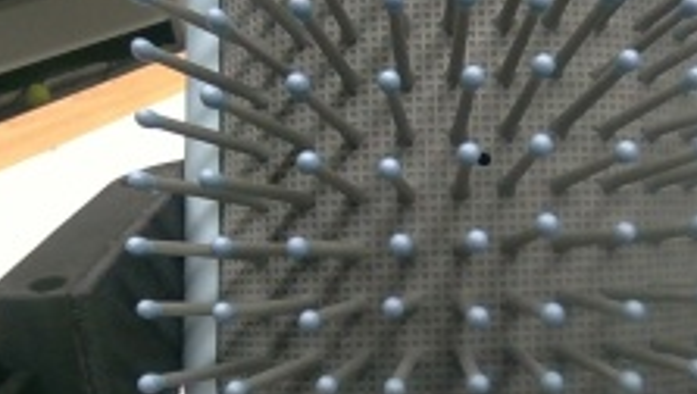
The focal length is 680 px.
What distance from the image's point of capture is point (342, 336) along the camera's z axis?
3.59 inches

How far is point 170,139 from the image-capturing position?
1.332 feet

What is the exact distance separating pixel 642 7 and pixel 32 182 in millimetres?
353

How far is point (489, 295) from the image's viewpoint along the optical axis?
9.0 centimetres

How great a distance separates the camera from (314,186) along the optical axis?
95mm

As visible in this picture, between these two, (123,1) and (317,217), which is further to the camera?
(123,1)

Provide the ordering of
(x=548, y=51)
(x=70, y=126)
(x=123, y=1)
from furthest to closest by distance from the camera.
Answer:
(x=123, y=1) > (x=70, y=126) > (x=548, y=51)

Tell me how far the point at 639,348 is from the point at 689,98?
0.119ft

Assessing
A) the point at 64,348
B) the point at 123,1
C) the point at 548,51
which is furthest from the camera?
the point at 123,1

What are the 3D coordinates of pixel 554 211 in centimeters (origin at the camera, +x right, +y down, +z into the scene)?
(2.9, 0.2, 9.1)

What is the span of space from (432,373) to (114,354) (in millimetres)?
40

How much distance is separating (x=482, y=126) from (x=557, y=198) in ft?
0.05

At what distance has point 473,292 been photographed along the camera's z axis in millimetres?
90

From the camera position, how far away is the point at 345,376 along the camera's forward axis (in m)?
0.09

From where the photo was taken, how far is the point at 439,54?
0.311 ft

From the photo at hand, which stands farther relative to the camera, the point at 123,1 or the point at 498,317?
the point at 123,1

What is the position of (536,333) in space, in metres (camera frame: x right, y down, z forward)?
(0.026, 0.018, 0.089)

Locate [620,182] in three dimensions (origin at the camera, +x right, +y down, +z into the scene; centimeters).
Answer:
(3.6, -0.2, 8.8)

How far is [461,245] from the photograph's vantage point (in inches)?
3.58

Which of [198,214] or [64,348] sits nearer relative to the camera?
[64,348]

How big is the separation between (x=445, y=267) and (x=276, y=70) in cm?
3.5

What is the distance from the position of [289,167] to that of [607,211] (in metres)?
0.04

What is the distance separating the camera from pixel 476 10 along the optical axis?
0.313 ft
